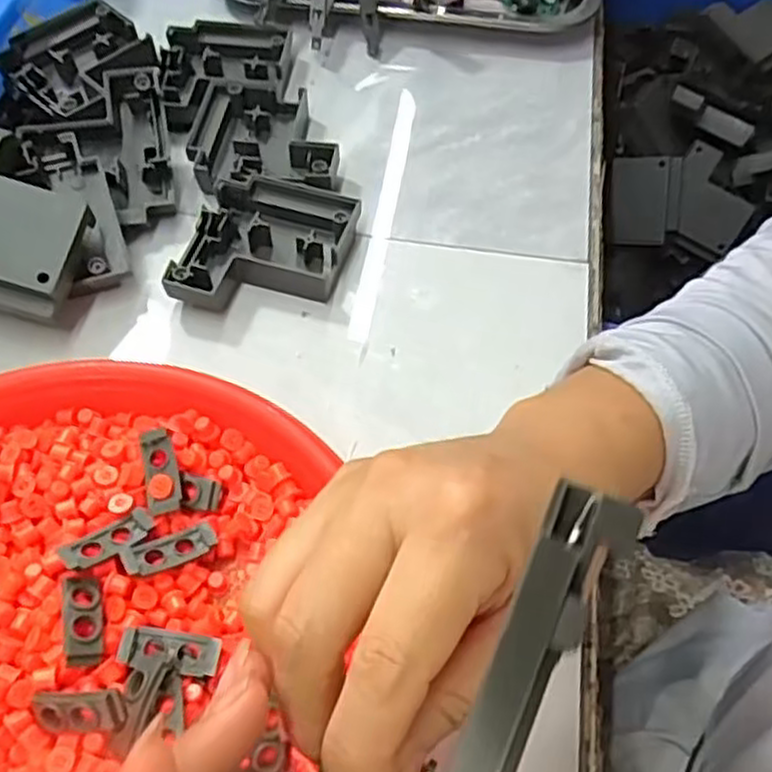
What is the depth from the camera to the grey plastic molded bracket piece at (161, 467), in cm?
30.1
